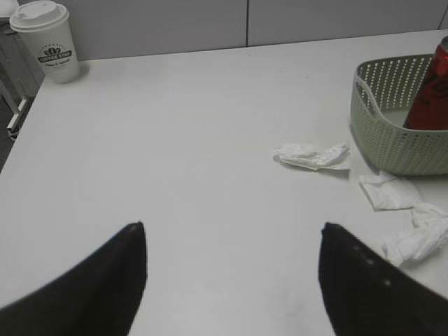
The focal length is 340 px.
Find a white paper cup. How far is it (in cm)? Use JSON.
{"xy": [47, 40], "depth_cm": 55.6}
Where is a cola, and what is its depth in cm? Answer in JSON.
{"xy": [430, 91], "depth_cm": 41.4}
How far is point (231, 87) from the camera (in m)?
0.608
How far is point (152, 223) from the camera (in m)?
0.414
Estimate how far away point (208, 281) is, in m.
0.364
